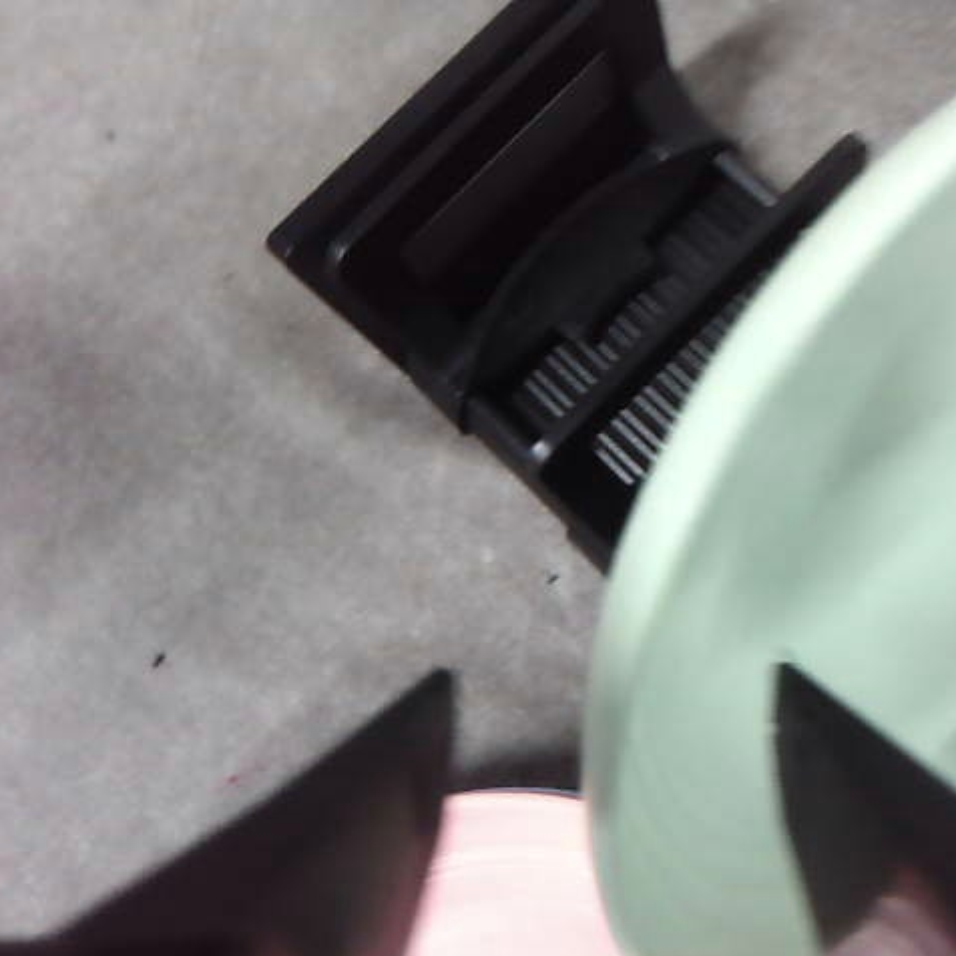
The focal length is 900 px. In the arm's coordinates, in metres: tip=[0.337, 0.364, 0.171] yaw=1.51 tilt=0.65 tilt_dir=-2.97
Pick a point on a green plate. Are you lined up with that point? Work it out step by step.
Green plate: at (914, 523)
Where the gripper would land, going straight down: (615, 696)
Gap right in the picture ≈ 0.049 m
Gap up in the picture ≈ 0.034 m
Picture right, in the arm's axes = (cos(yaw), sin(yaw)) = (cos(1.51), sin(1.51)) = (0.061, 0.998)
Picture up, in the arm's axes = (-sin(yaw), cos(yaw)) = (-0.998, 0.061)
Move = gap right · picture right + gap up · picture up = 0.049 · (0.061, 0.998) + 0.034 · (-0.998, 0.061) = (-0.031, 0.051) m
Goal = tip + move = (0.337, 0.364) + (-0.031, 0.051) = (0.306, 0.415) m
Distance to move = √((-0.031)² + 0.051²) = 0.060 m
Lined up (within 0.02 m)? 0.060 ≥ 0.02, so no
